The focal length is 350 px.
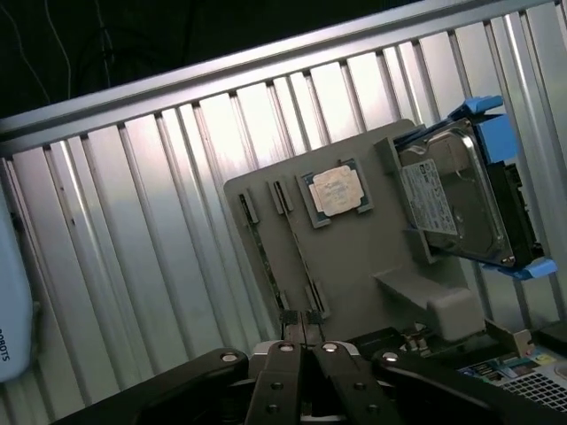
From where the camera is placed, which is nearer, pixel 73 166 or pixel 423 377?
pixel 423 377

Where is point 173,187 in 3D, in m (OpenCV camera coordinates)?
(-0.113, -0.031, 0.360)

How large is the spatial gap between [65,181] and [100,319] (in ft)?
0.486

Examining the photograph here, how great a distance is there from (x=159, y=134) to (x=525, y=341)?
1.204ft

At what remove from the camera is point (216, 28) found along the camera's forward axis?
3.675ft

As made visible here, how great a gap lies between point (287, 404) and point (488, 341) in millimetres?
371

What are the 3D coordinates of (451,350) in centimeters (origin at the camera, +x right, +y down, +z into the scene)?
(18.1, 14.3, 37.1)

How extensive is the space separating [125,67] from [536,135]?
1.194 m

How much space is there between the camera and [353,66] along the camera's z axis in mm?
363

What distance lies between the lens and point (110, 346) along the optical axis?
0.362 m

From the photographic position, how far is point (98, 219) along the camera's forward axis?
35.9 centimetres

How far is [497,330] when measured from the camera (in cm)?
26.7

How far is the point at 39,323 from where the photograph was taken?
14.13 inches

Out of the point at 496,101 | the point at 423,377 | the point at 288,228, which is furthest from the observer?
the point at 288,228

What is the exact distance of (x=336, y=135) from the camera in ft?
1.190

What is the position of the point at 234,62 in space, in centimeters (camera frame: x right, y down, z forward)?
(-5.0, -16.0, 35.9)

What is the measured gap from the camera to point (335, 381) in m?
0.088

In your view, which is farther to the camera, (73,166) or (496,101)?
(73,166)

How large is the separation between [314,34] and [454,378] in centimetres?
35.7

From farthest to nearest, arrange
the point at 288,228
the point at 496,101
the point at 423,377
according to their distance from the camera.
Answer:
the point at 288,228
the point at 496,101
the point at 423,377

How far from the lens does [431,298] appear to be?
0.235 metres

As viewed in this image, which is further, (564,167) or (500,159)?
(564,167)

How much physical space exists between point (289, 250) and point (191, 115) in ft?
0.562
